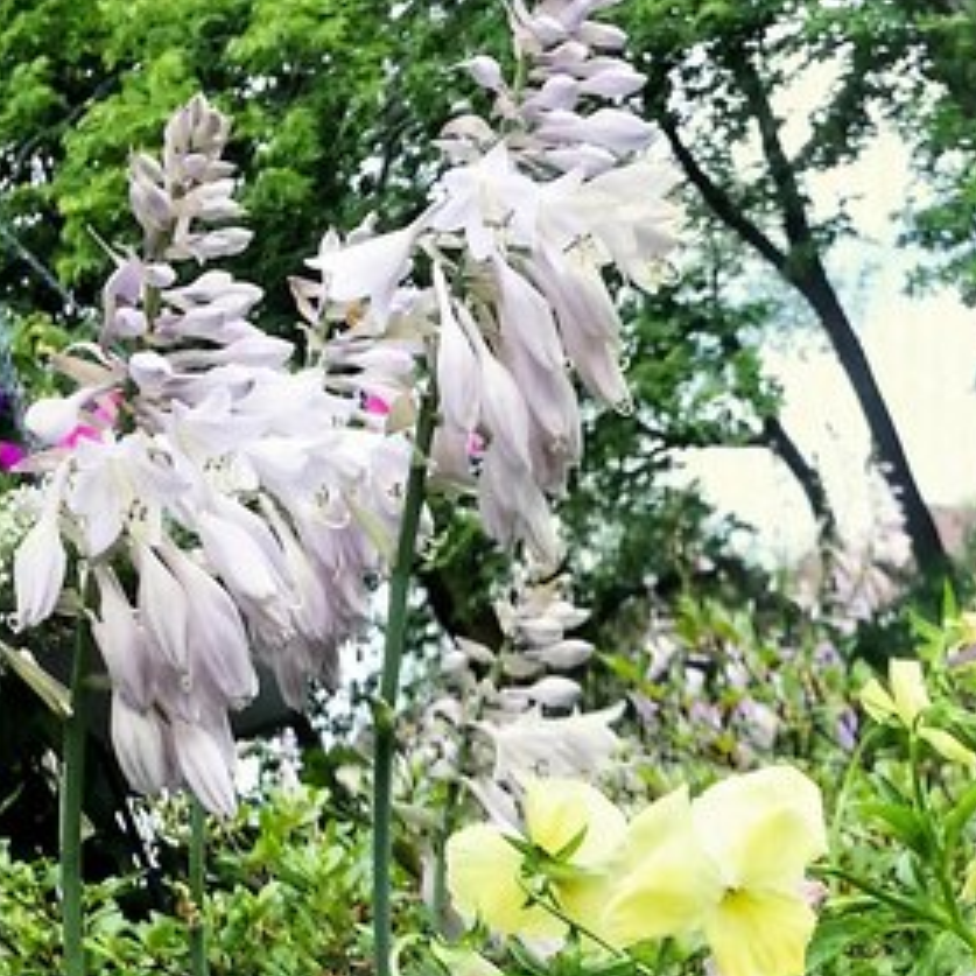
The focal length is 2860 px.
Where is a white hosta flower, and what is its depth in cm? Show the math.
Location: (201, 484)
Endpoints: (187, 106), (215, 806)
Span in the image = sqrt((215 - 187)^2 + (806 - 106)^2) = 701 px
Actual span: about 20.5 cm
Distance from the camera = focal length * actual span / span in the image = 2860 * 20.5 / 701 = 83.6 cm
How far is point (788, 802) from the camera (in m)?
0.878
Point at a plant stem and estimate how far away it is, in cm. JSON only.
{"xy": [386, 848], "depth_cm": 84.1}
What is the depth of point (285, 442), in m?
0.841
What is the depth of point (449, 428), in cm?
82.3
